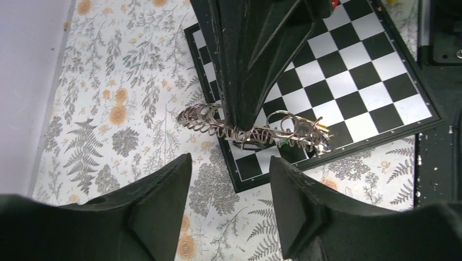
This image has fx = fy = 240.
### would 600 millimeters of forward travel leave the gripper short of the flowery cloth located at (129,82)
no

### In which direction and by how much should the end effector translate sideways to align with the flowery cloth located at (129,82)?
0.210 meters to the left

